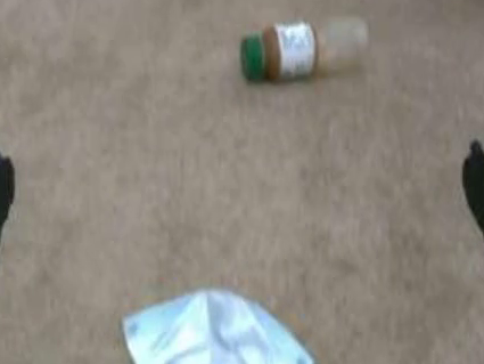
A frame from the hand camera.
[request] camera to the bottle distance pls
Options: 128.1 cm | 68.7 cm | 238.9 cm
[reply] 68.7 cm
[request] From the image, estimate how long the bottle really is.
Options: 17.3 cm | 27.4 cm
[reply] 17.3 cm
